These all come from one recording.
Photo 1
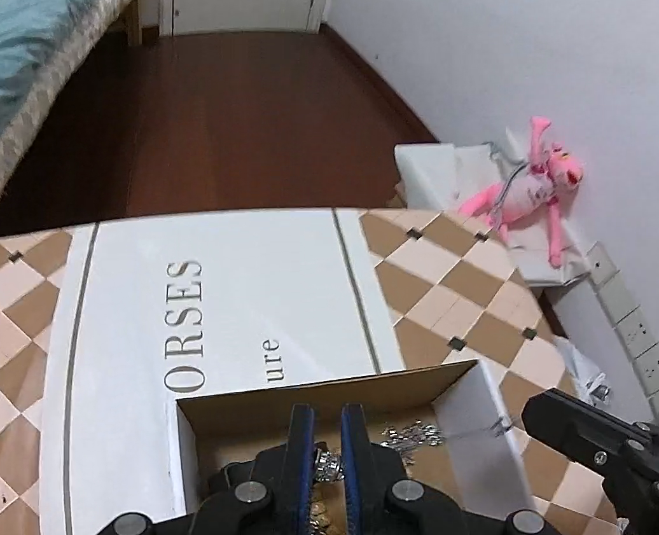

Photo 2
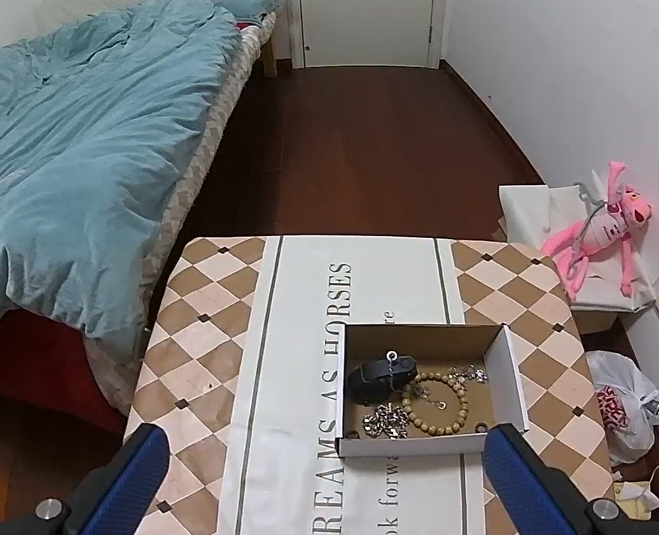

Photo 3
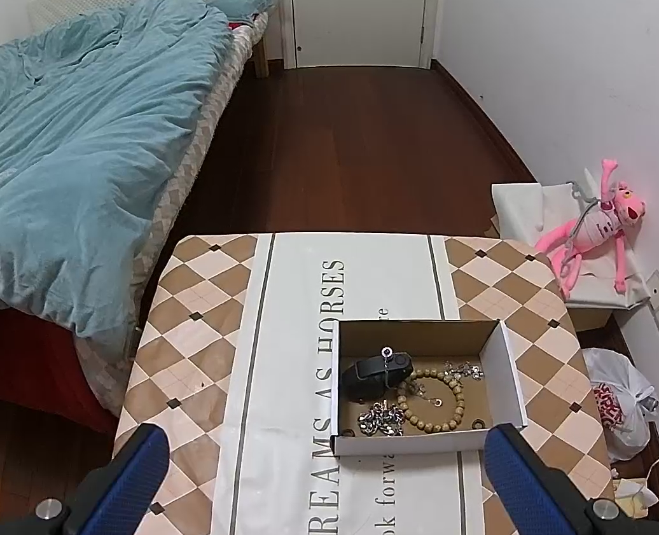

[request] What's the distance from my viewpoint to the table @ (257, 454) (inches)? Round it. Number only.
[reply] 14
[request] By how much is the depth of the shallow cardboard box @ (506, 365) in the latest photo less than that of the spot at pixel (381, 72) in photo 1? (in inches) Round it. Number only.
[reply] 48
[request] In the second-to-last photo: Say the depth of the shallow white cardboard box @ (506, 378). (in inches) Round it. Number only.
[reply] 14
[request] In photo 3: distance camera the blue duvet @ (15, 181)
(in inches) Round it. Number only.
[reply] 17
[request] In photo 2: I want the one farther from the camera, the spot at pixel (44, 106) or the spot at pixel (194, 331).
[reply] spot at pixel (44, 106)
